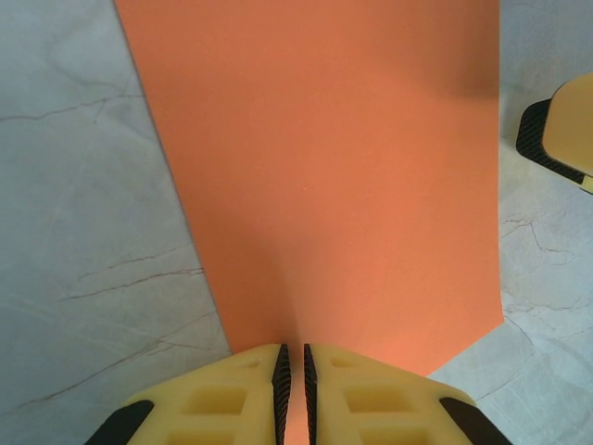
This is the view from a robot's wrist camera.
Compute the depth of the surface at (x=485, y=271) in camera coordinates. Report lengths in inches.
Roughly 5.0 inches.
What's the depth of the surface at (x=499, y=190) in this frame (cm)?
I'd say 12.3 centimetres.
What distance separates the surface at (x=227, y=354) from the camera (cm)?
Roughly 8.6 centimetres.
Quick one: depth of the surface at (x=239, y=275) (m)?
Maybe 0.083 metres.
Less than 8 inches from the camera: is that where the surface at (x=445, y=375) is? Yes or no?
yes
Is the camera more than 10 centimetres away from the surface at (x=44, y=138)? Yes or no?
no
